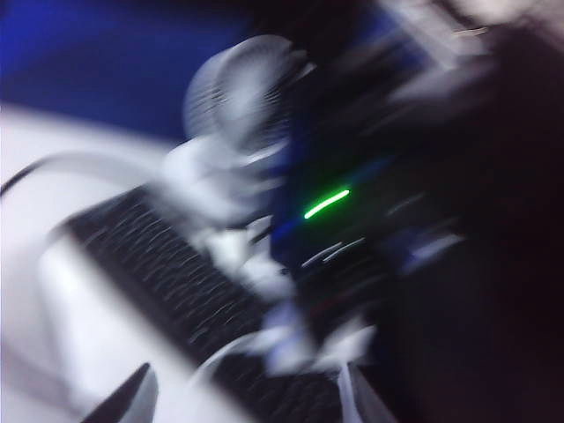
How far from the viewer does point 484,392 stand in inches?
15.93

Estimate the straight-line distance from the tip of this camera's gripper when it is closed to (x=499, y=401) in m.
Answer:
0.40

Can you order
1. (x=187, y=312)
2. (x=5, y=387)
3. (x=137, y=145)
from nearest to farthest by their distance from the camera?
(x=5, y=387) < (x=187, y=312) < (x=137, y=145)

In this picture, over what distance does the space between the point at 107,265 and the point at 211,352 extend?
0.18 m

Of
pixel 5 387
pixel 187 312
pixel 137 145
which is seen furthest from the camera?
pixel 137 145

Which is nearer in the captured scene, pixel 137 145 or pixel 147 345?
pixel 147 345

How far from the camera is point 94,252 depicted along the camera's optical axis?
21.04 inches

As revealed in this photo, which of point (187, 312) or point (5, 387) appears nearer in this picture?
point (5, 387)

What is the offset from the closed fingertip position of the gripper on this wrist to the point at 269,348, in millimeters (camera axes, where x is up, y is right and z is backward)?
(-158, -16, -470)

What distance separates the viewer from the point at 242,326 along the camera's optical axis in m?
0.57

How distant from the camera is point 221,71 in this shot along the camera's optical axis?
2.095 feet

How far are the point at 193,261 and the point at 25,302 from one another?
0.22 m

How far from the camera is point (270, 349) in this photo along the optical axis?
1.857 feet

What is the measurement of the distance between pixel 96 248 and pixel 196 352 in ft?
0.64

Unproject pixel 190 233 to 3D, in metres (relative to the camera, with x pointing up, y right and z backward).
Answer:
(-0.039, -0.157, -0.653)

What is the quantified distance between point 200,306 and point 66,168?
0.32 m

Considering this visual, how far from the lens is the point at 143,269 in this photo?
0.55 metres

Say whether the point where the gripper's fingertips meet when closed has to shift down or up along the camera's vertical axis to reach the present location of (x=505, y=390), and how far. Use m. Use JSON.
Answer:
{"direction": "down", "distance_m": 0.138}

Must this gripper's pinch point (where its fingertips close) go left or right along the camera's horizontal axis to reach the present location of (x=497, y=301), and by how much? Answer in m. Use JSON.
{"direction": "right", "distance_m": 0.217}

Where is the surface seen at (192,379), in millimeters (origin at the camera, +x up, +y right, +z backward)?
(-206, -115, -489)

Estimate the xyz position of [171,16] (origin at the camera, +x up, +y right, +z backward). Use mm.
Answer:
(307, -183, -638)

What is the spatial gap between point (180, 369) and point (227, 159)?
1.091 feet

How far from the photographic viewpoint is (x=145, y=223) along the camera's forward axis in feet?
2.02

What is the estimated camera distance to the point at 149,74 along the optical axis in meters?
0.70

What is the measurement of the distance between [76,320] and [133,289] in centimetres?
7.3

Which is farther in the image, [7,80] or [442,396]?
[7,80]

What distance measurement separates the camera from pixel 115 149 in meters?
0.74
